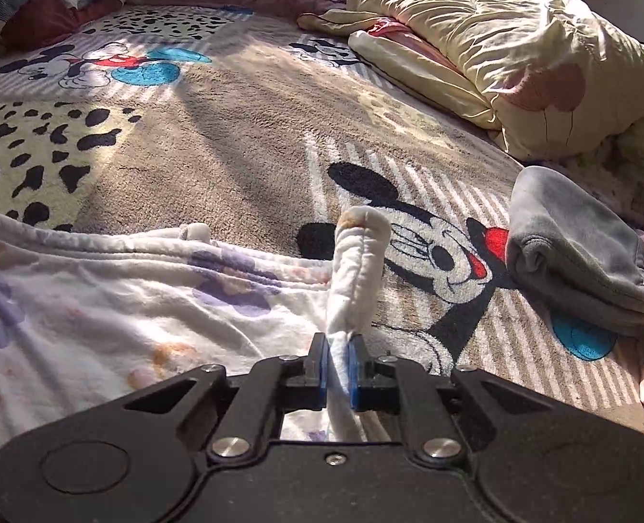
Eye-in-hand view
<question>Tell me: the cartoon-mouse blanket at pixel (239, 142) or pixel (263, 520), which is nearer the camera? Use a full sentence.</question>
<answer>Measured from the camera, the closer of the cartoon-mouse blanket at pixel (239, 142) and pixel (263, 520) is pixel (263, 520).</answer>
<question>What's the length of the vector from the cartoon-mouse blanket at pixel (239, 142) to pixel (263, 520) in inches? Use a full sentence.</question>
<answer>As the crow flies, the cartoon-mouse blanket at pixel (239, 142) to pixel (263, 520) is 13.1 inches.</answer>
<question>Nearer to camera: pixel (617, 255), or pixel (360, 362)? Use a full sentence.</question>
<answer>Of pixel (360, 362) and pixel (617, 255), the one nearer the lens is pixel (360, 362).</answer>
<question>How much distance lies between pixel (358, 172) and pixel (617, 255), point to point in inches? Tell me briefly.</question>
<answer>The distance separating pixel (358, 172) and pixel (617, 255) is roughly 12.5 inches.</answer>
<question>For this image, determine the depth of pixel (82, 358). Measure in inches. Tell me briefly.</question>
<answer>The depth of pixel (82, 358) is 5.6 inches.</answer>
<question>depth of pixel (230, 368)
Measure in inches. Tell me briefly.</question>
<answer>Pixel (230, 368) lies at roughly 6.7 inches from the camera.</answer>
